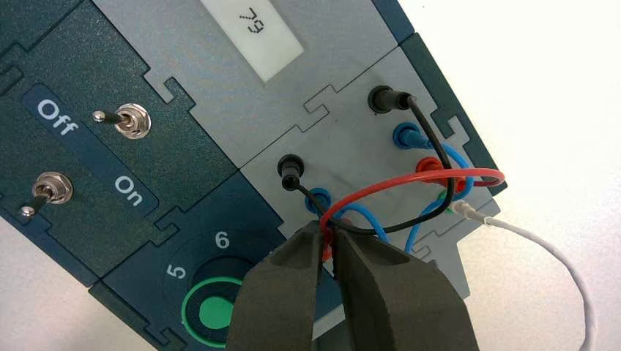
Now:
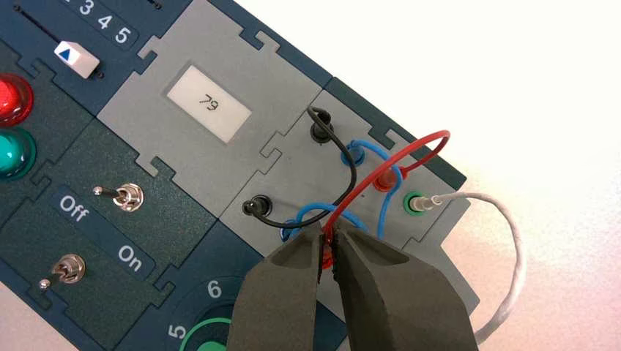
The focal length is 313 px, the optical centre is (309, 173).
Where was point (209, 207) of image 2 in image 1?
[230, 154]
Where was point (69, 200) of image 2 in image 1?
[50, 106]
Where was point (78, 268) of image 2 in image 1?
[65, 190]
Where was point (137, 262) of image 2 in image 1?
[137, 196]
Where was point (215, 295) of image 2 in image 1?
[222, 245]
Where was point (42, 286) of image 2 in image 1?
[25, 213]
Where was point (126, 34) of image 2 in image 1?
out of view
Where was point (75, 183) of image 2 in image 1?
[59, 86]
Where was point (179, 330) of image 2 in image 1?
[179, 271]
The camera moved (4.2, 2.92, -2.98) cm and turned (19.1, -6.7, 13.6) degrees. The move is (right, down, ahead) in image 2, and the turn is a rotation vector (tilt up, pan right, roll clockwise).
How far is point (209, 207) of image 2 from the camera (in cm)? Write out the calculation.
In image 1: (230, 154)
Lens distortion: small
Without the rotation = (230, 154) rotated by (-19.1, 6.7, -13.6) degrees = (276, 274)
Disparity in x = 276 - 209 = 67 px
Pixels from centre = 276 - 309 = -33 px
Depth = (focal length * move right - pixels from centre * move ahead) / disparity = (313 * 4.2 - (-33) * (-2.98)) / 67 = (1314.6 - 98.34) / 67 = 1216.26 / 67 = 18.2 cm
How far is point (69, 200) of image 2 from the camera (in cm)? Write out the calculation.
In image 1: (50, 106)
Lens distortion: small
Without the rotation = (50, 106) rotated by (-19.1, 6.7, -13.6) degrees = (107, 266)
Disparity in y = 266 - 200 = 66 px
Pixels from centre = 266 - 173 = 93 px
Depth = (focal length * move down - pixels from centre * move ahead) / disparity = (313 * 2.92 - 93 * (-2.98)) / 66 = (913.96 - (-277.14)) / 66 = 1191.1 / 66 = 18.0 cm
